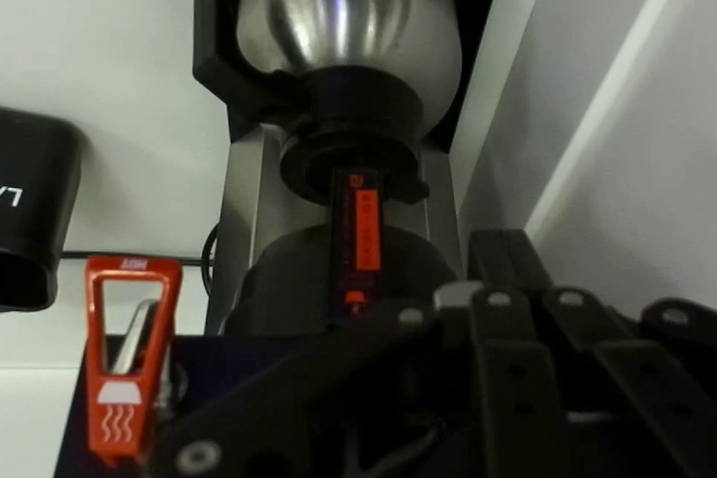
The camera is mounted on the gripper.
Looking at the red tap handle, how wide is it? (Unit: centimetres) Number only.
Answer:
2.2
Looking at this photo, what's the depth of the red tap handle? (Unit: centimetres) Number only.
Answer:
18.5
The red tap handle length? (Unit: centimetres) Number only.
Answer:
5.8
